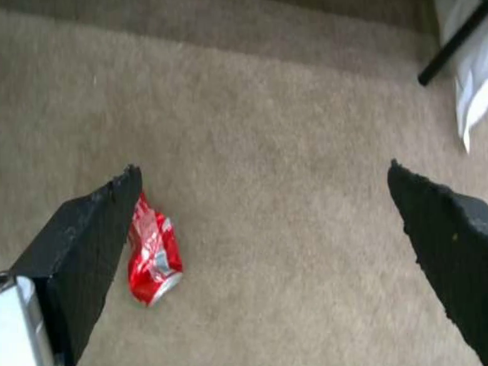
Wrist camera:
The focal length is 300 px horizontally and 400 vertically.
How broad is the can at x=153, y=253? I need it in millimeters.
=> around 64 mm
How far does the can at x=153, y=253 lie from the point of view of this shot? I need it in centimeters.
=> around 40.9 cm
